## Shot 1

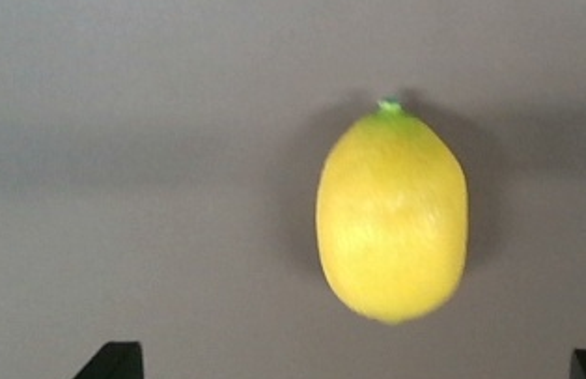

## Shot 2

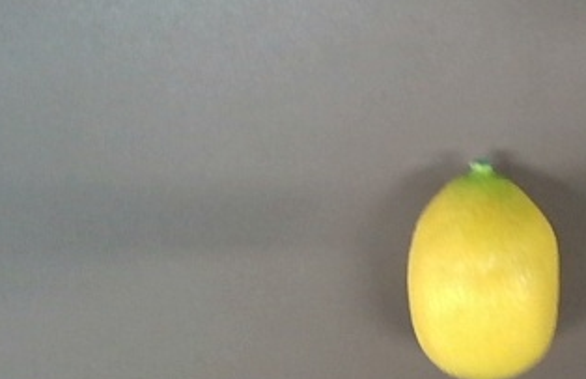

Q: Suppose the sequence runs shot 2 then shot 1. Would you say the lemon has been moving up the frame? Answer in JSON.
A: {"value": "yes"}
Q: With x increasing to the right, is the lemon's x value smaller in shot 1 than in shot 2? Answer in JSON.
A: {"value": "yes"}
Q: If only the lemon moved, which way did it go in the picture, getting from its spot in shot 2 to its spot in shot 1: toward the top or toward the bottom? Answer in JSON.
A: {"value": "toward the top"}
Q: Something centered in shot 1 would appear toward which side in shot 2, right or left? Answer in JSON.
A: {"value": "right"}
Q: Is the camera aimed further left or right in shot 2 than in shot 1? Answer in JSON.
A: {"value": "left"}
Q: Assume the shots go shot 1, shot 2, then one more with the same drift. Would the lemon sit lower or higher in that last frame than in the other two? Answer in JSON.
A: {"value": "lower"}
